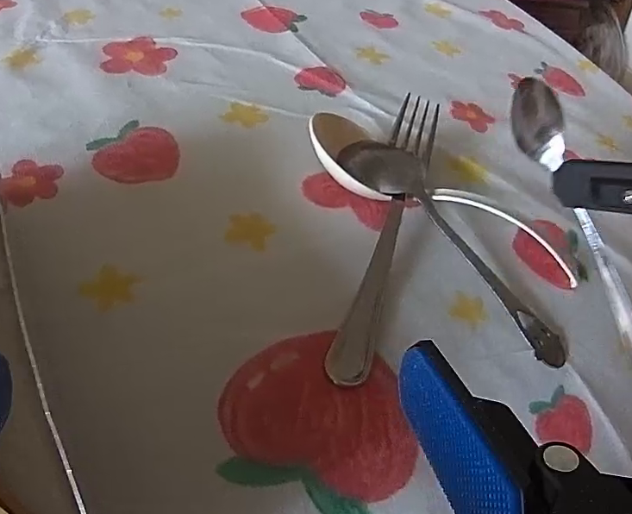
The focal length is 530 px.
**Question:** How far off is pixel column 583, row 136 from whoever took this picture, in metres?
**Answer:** I'd estimate 0.380 m.

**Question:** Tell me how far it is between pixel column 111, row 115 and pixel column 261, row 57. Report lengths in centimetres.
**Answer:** ~12.3 cm

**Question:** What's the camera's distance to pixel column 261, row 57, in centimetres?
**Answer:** The depth is 35.9 cm.

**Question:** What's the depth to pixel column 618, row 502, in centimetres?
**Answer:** Approximately 7.0 cm.

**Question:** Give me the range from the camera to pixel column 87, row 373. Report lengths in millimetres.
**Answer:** 190 mm, roughly.

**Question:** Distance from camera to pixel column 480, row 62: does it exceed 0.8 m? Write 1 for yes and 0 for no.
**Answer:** 0

